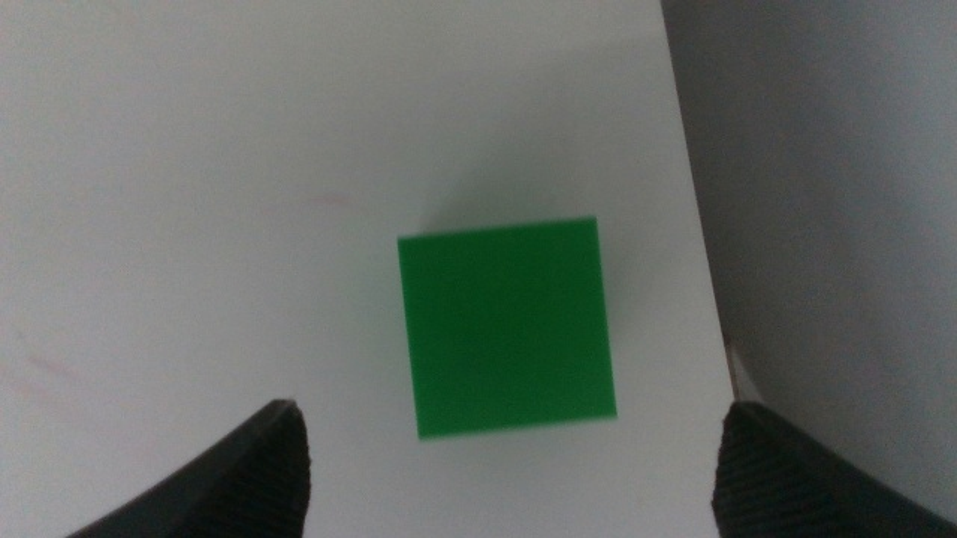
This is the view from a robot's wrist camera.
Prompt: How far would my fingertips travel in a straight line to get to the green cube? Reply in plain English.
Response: approx 4.6 centimeters

